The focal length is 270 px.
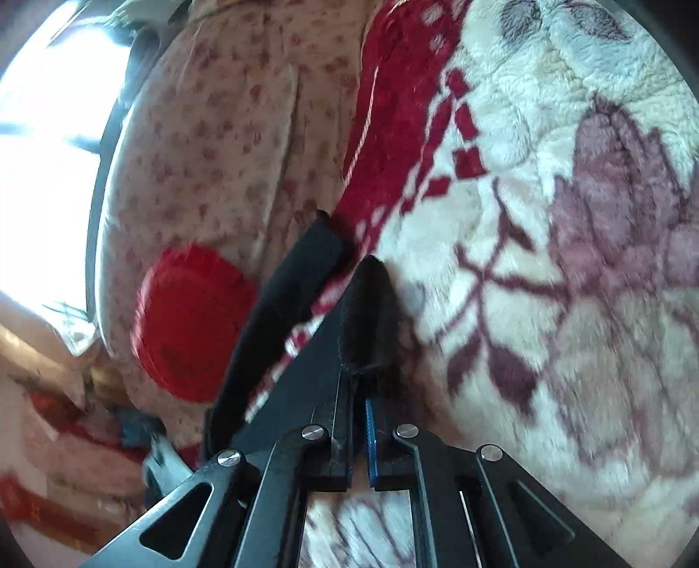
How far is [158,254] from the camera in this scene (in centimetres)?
50.7

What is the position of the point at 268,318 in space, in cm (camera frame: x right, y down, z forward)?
(-9.0, 0.9, 28.2)

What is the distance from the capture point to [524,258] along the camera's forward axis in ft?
0.344

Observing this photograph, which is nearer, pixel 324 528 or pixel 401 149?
pixel 324 528

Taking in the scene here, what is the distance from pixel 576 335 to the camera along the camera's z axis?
0.244 ft

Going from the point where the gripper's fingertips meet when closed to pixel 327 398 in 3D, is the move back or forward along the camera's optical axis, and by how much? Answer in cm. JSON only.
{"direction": "back", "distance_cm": 2.9}

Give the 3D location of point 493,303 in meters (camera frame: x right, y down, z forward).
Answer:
(0.063, -0.003, 0.108)

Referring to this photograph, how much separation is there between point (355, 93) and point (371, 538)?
530 millimetres

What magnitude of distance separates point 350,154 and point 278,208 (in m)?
0.159

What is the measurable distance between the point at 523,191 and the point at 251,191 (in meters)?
0.441

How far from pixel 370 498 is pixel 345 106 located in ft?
1.585

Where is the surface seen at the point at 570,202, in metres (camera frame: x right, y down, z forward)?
(0.097, -0.048, 0.083)

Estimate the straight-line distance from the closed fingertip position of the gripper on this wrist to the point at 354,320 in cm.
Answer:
3.2

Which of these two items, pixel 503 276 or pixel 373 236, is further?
pixel 373 236

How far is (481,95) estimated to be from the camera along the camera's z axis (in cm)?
10.4

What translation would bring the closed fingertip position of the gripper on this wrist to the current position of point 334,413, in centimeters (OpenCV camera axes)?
(-0.7, 0.1, -3.8)

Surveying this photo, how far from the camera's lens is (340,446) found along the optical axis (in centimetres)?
7.6

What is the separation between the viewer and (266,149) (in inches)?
15.35

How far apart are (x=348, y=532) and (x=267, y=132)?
1.783 ft

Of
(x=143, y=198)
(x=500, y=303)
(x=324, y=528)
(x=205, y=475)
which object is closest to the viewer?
(x=205, y=475)

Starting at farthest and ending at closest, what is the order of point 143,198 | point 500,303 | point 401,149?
1. point 143,198
2. point 401,149
3. point 500,303

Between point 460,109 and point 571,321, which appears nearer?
point 571,321

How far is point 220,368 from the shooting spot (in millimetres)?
501

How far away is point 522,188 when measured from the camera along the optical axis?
10.9 cm

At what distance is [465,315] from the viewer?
119mm

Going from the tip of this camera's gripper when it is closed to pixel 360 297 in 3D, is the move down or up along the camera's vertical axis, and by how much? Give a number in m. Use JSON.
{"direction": "up", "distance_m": 0.043}

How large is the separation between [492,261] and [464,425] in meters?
0.078
